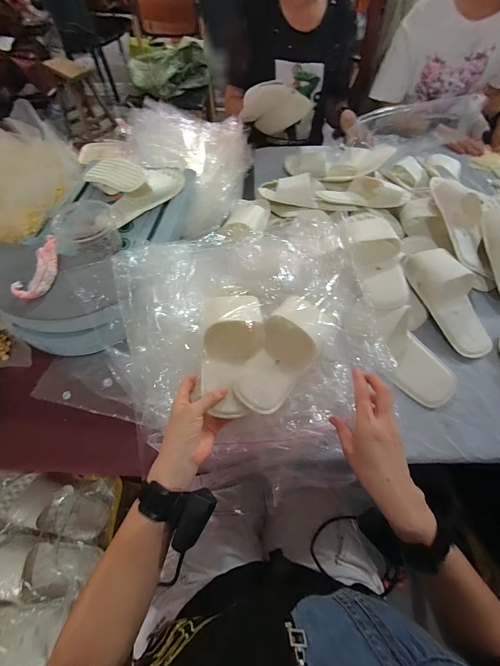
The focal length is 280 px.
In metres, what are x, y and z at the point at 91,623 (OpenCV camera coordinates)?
(-0.168, 0.308, 0.300)

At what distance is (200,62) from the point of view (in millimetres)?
1429

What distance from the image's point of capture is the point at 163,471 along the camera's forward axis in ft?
1.199

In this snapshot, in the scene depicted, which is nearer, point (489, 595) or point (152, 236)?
point (489, 595)

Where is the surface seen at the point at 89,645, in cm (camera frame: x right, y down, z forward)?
(-16.6, 32.2, 29.2)

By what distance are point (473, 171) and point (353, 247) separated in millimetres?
599

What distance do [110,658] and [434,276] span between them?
0.719 metres

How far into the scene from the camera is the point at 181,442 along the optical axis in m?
0.375

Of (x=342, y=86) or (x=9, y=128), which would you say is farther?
(x=342, y=86)

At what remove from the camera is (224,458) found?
443 millimetres

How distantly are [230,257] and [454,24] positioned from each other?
38.00 inches

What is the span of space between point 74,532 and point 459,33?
159.3 cm

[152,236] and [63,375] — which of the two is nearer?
[63,375]

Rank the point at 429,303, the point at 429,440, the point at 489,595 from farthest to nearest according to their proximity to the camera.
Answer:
the point at 429,303
the point at 429,440
the point at 489,595

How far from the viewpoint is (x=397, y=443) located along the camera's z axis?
0.356m

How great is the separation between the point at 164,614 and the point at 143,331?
44.9 cm

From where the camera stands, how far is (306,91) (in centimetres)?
88.2

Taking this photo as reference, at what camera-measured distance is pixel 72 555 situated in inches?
21.85

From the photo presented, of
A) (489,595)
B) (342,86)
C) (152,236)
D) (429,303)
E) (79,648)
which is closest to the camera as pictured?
(79,648)

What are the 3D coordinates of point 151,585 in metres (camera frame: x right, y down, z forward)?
(-0.116, 0.297, 0.334)

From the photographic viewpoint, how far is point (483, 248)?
1.962ft

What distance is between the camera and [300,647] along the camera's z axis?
0.239 metres

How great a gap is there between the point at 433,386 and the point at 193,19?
2.232m
